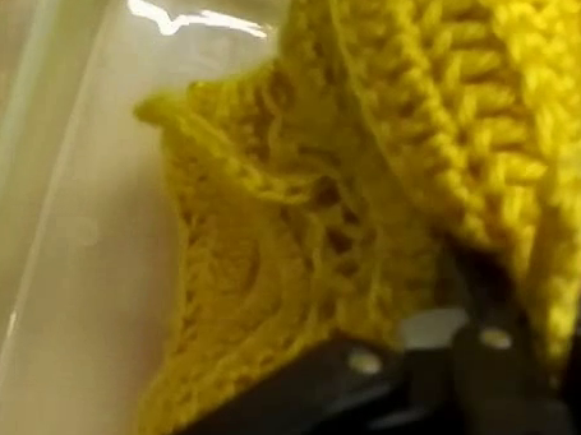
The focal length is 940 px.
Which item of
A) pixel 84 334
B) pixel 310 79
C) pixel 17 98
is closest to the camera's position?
pixel 310 79

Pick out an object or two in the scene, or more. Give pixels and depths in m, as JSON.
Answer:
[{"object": "cloth", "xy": [445, 54], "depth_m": 0.149}]

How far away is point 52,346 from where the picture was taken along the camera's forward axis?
308 millimetres

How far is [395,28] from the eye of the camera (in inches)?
6.02

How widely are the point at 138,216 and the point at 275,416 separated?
0.704 ft

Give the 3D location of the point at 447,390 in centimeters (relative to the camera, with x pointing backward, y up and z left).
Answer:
(-12.2, -2.3, -2.1)

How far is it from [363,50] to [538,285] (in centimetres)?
5.0

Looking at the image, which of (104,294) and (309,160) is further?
(104,294)

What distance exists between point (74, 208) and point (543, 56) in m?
0.20

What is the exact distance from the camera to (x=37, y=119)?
0.954ft

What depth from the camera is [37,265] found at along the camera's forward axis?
30.9cm

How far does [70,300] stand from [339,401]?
0.21 metres

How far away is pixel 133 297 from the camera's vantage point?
1.033 feet

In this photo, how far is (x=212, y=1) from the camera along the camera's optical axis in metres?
0.33

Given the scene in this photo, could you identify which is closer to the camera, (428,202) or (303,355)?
(303,355)

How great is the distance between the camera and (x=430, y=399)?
4.81 inches

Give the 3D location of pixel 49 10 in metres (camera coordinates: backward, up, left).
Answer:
(-0.265, 0.058, 0.067)

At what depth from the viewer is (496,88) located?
14.6cm
